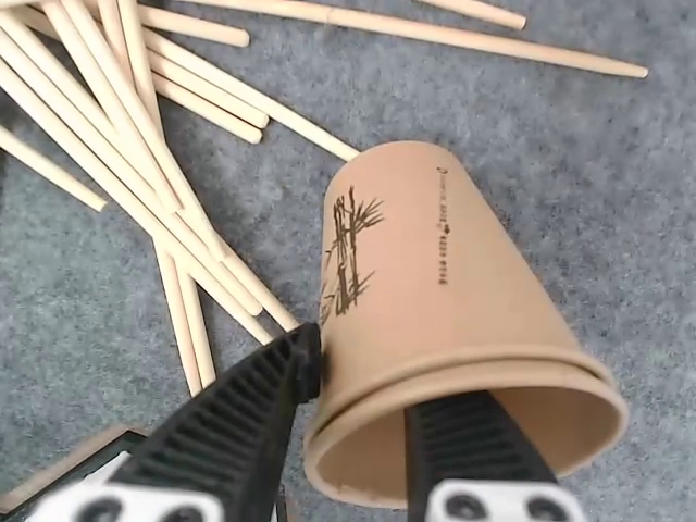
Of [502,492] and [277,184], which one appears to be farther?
[277,184]

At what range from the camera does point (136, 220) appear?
0.17 meters

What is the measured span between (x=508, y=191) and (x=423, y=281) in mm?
103

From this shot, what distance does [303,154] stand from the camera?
185 mm

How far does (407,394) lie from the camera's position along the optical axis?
3.73 inches

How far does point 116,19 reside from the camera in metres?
0.16

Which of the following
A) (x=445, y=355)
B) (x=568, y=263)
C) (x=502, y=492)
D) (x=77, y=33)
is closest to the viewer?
(x=502, y=492)

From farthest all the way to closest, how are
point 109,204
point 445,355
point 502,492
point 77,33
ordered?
1. point 109,204
2. point 77,33
3. point 445,355
4. point 502,492

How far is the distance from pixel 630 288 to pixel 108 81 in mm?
220

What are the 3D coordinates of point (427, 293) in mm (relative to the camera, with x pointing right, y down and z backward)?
(16, 7, -111)

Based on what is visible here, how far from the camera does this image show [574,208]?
206 mm

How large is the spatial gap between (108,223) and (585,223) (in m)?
0.19

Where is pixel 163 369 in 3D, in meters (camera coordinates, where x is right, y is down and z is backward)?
(-0.076, 0.042, -0.191)

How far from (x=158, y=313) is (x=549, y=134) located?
16.9cm

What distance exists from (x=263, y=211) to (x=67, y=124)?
6.9cm

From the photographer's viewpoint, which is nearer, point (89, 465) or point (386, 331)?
point (386, 331)

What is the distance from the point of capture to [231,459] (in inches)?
3.38

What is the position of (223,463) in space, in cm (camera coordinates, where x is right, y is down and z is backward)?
(-2.3, 3.5, -8.5)

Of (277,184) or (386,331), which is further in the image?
(277,184)

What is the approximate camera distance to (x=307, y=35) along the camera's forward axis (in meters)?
0.18

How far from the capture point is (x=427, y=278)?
11.5 centimetres

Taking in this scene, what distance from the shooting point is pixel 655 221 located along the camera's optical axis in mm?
213

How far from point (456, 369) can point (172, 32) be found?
0.15m
